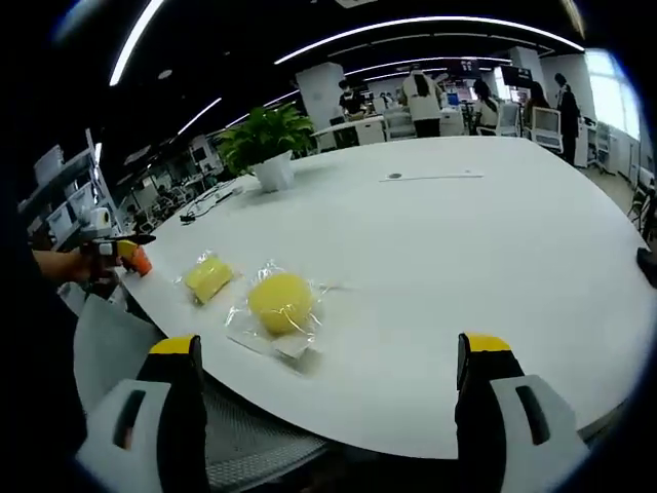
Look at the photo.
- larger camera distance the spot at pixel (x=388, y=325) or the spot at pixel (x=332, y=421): the spot at pixel (x=388, y=325)
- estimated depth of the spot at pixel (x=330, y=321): 246 millimetres
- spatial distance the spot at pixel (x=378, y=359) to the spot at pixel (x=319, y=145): 4376 millimetres
